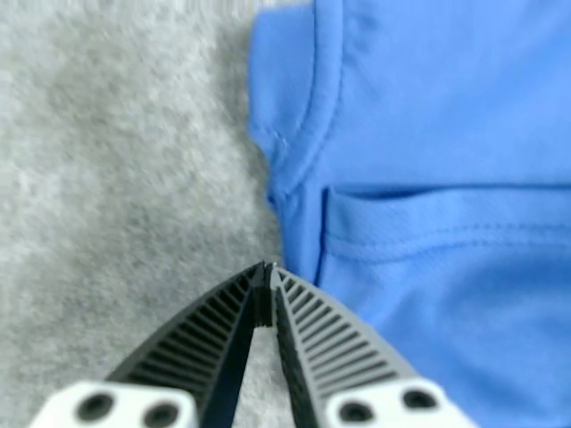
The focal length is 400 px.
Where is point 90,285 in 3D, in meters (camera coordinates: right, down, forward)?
(-0.075, 0.030, 0.162)

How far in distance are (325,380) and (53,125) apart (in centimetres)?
14.0

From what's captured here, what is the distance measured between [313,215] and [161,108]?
0.068 metres

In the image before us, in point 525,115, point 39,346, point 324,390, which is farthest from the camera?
point 39,346

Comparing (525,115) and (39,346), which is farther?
(39,346)

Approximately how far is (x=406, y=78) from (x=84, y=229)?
0.427ft

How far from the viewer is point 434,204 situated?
13.1cm

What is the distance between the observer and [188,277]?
152 mm

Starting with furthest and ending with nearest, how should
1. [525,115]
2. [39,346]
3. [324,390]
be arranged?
[39,346] > [525,115] > [324,390]

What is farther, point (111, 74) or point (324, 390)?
point (111, 74)

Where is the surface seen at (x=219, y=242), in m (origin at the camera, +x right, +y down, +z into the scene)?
(-0.022, 0.012, 0.149)

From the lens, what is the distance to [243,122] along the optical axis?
14.4 cm

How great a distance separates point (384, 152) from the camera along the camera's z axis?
132mm

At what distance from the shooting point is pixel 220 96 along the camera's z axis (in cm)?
14.4

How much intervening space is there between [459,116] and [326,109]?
0.139 feet

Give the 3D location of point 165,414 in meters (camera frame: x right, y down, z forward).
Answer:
(-0.020, 0.036, 0.072)

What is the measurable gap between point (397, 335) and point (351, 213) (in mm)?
46

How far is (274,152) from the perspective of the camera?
13.3 centimetres

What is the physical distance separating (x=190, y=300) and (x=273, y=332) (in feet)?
0.109

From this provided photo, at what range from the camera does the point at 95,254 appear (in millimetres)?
160

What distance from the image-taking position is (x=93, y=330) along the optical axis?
164mm

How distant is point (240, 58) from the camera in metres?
0.143
